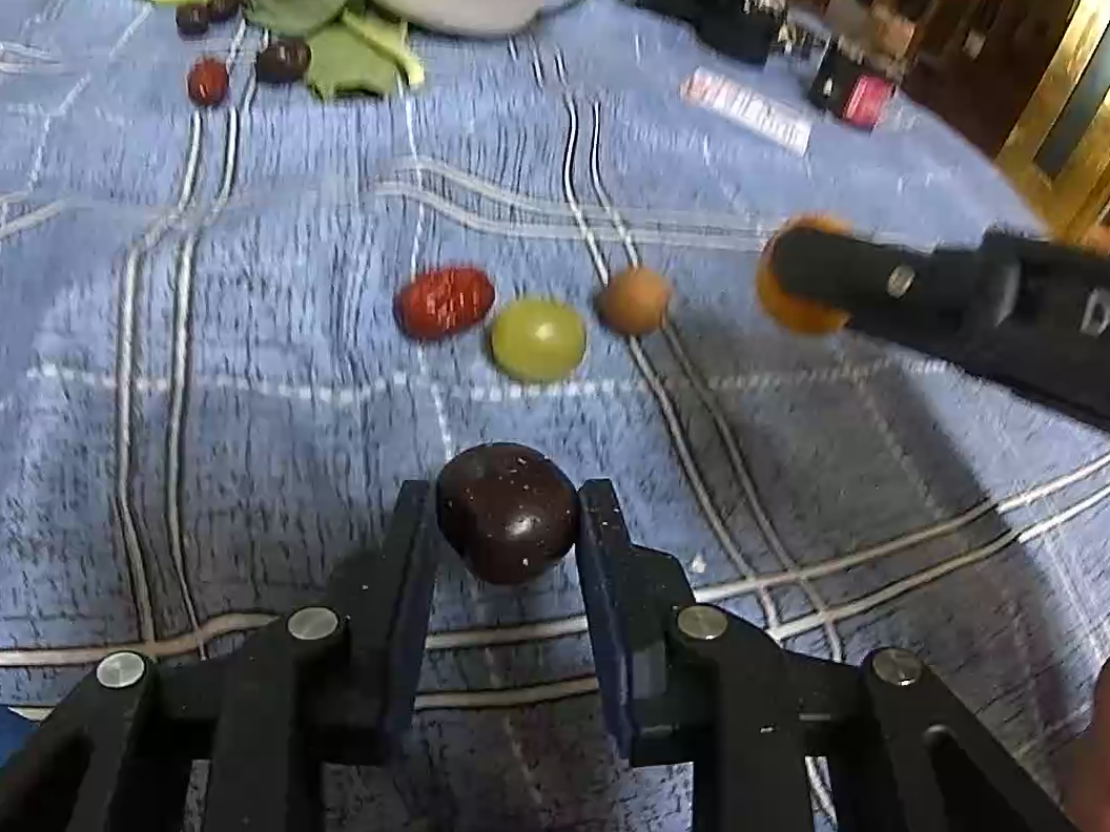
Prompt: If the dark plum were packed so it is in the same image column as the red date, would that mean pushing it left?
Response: yes

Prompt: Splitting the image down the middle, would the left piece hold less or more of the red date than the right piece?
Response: more

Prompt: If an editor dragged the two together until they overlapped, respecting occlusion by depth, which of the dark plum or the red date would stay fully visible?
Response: the dark plum

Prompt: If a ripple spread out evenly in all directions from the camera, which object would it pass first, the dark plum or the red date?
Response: the dark plum

